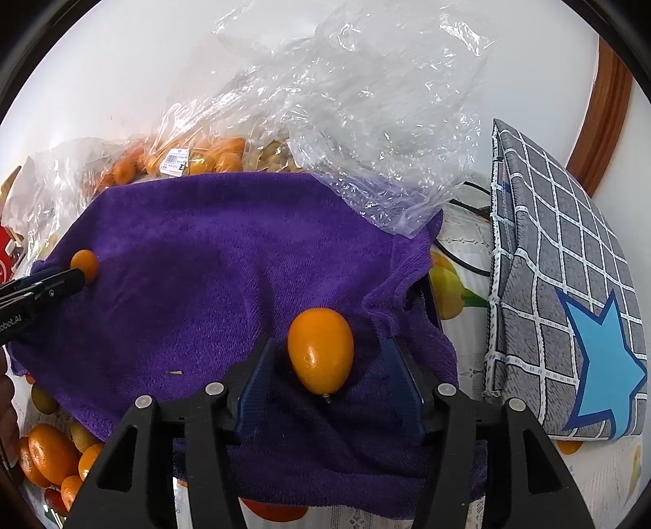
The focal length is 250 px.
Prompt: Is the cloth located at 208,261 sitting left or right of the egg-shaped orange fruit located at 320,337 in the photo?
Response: left

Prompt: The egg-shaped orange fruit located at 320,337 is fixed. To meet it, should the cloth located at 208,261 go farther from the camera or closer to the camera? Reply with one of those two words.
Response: closer

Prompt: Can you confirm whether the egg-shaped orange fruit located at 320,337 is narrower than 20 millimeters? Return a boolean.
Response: false

